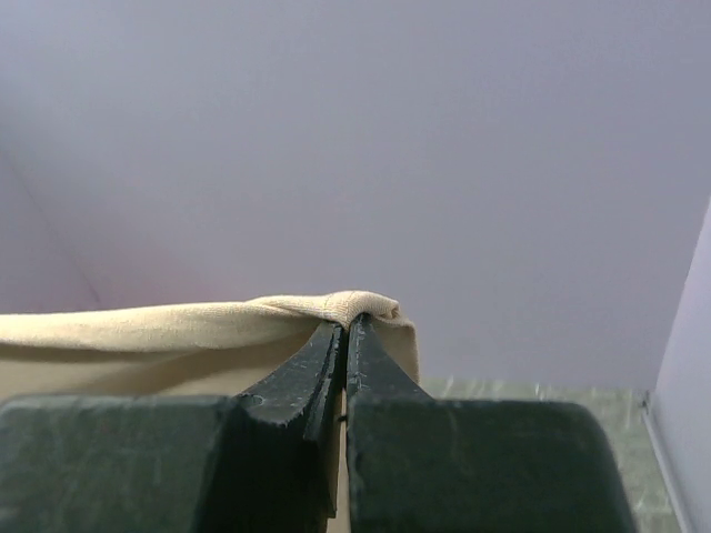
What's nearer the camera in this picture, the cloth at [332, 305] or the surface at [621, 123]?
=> The cloth at [332, 305] is in front.
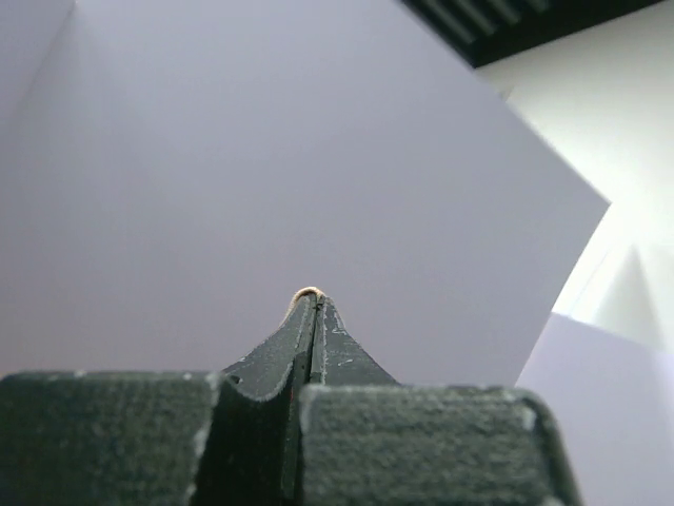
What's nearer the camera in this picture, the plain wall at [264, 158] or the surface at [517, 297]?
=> The plain wall at [264, 158] is in front.
